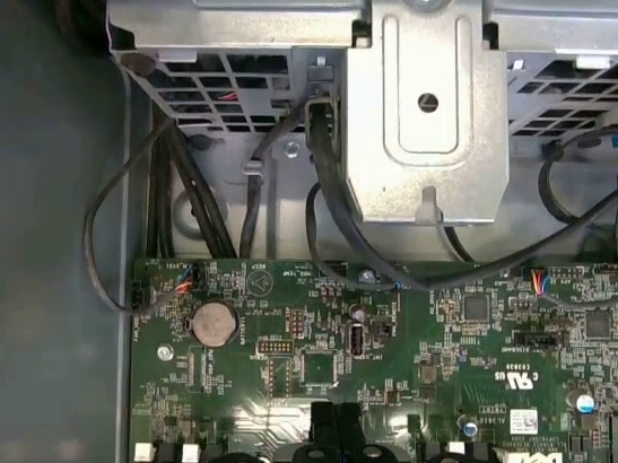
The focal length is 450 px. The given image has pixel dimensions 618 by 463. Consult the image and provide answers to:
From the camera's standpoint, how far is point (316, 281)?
0.691 ft

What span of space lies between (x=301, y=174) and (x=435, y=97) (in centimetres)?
10.3

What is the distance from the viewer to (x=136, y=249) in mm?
215

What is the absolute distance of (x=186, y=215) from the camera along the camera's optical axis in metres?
0.228

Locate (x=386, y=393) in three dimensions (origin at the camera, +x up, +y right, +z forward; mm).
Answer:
(-75, 36, 205)

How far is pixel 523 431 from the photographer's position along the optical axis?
0.667ft

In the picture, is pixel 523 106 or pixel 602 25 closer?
pixel 602 25

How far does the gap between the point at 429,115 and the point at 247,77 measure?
0.066 meters

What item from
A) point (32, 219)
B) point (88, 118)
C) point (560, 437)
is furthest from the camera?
point (560, 437)

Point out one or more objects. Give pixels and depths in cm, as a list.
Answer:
- motherboard (403, 347): 20.7 cm
- metal drive cage (426, 98): 13.7 cm

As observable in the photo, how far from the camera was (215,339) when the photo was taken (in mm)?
202

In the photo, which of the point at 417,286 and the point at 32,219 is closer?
the point at 32,219

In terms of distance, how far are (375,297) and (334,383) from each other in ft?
0.145

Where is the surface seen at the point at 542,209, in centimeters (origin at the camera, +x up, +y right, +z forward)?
(1.1, 11.8, 22.6)

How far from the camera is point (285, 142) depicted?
0.227m

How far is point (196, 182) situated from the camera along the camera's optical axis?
8.71 inches

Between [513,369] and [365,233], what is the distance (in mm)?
95

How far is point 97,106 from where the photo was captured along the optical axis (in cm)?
18.2
